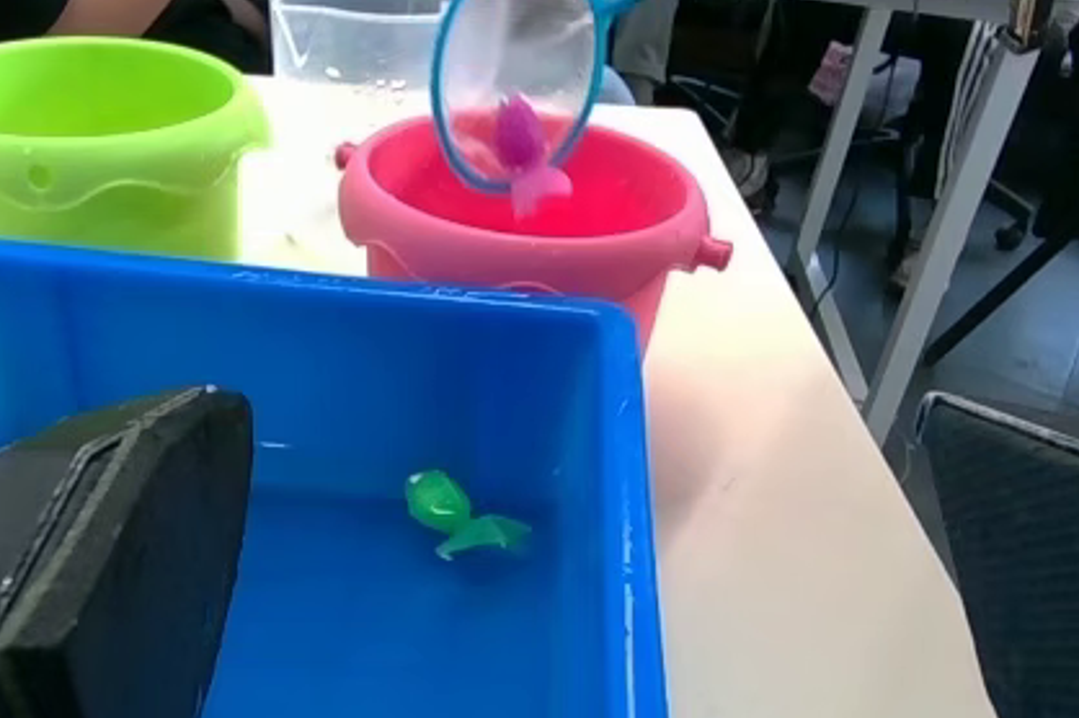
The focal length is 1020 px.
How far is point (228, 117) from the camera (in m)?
0.321
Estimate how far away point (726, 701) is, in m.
0.267
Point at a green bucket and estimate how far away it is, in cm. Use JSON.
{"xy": [99, 169], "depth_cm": 29.5}
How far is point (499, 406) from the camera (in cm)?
27.6
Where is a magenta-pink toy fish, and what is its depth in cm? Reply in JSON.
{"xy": [522, 140], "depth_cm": 31.2}
